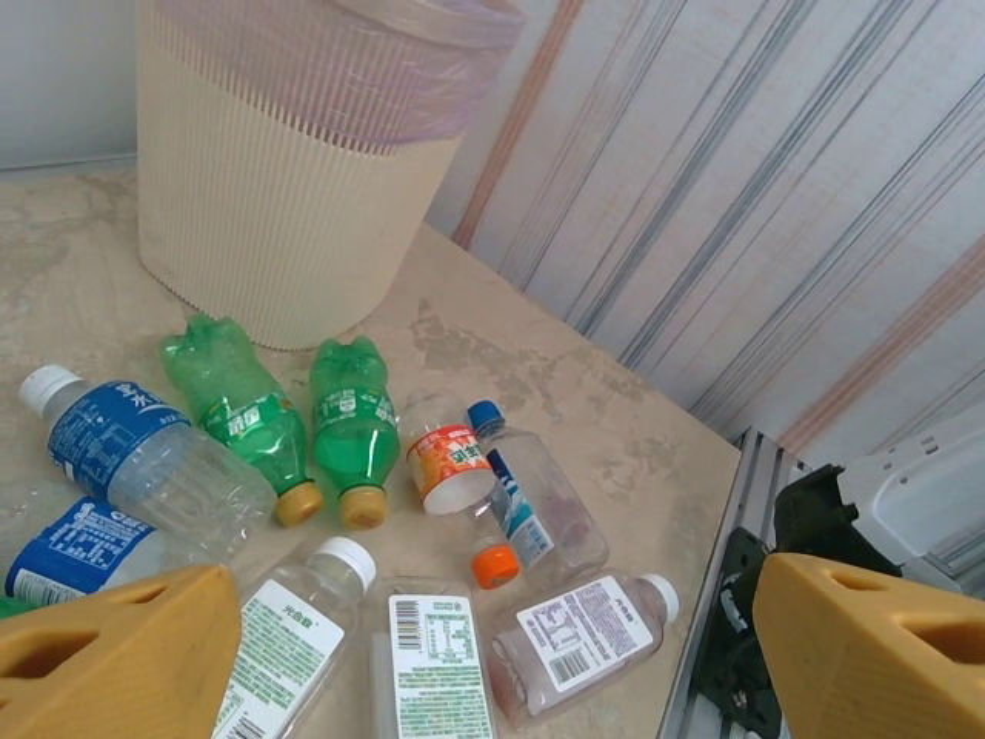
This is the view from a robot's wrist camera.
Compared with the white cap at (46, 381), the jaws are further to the right in the image.
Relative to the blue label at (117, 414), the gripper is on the right.
